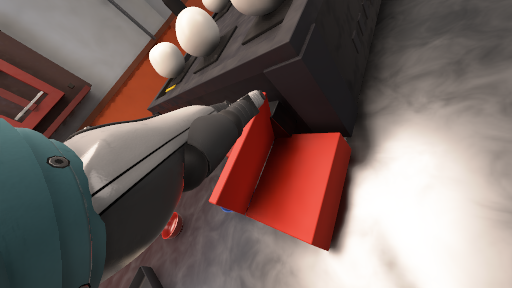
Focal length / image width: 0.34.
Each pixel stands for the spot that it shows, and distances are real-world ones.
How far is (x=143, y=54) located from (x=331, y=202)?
390.3cm

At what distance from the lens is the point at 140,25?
3.048 m

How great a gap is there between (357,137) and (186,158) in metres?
0.353

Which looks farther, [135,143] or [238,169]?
[238,169]

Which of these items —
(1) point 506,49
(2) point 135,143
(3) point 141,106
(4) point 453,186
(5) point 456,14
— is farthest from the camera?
(3) point 141,106

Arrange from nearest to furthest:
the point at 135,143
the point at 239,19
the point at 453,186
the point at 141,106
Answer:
the point at 135,143
the point at 453,186
the point at 239,19
the point at 141,106

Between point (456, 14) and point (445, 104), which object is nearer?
point (445, 104)

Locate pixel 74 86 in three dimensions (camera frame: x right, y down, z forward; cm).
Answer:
(-235.6, -74.6, 245.1)

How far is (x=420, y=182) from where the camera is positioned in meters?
0.262

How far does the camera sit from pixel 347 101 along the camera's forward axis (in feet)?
1.138

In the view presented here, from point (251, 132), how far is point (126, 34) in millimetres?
3933

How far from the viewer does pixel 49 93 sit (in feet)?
7.461

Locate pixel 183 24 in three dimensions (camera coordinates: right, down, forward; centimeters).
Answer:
(-17.5, -28.8, 45.5)

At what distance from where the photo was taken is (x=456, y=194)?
9.18 inches

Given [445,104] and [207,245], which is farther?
[207,245]

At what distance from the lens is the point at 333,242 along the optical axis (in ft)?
0.961

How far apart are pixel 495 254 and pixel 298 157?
243 mm

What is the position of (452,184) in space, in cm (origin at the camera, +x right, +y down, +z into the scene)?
(25.0, 5.2, 24.0)

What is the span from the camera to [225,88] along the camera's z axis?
0.385m

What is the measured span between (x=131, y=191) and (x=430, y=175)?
34.4 centimetres

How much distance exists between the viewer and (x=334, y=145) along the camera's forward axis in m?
0.309

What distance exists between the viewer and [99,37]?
9.367 feet

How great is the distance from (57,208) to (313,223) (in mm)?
277
